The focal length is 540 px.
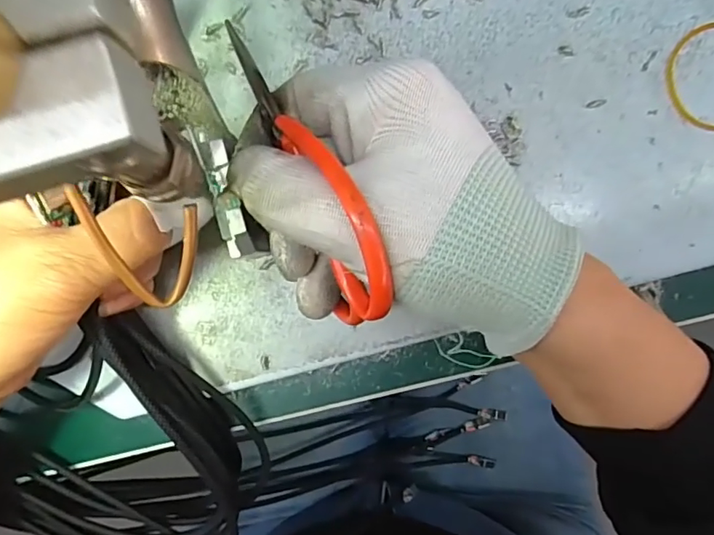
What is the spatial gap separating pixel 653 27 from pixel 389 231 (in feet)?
0.553

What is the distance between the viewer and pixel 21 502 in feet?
0.862

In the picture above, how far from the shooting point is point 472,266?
0.161 metres

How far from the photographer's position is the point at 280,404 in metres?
0.258

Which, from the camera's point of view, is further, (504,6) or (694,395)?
(504,6)

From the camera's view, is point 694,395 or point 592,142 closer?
point 694,395

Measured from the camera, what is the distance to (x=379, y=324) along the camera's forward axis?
24.1cm

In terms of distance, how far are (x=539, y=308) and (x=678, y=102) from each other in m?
0.140

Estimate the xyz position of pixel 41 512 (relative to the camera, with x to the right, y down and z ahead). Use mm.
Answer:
(-159, 123, 265)

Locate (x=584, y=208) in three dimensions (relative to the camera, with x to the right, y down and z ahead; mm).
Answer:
(99, -26, 239)

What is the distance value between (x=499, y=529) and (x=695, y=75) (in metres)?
0.331

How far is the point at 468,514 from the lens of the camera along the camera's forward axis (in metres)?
0.413

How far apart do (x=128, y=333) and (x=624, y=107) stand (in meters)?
0.231

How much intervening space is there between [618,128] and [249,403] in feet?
0.690

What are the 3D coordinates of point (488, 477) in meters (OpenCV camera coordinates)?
(0.109, 0.176, 0.445)

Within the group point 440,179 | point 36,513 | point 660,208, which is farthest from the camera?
point 36,513

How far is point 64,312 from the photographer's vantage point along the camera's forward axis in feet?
0.567

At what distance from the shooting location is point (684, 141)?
238 mm

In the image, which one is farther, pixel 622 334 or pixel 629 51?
pixel 629 51

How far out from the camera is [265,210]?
0.172 meters

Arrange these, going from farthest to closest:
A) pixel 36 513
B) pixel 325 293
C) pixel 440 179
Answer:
pixel 36 513 → pixel 325 293 → pixel 440 179

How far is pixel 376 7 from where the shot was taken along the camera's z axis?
241 mm

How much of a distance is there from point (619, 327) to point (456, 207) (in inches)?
2.56
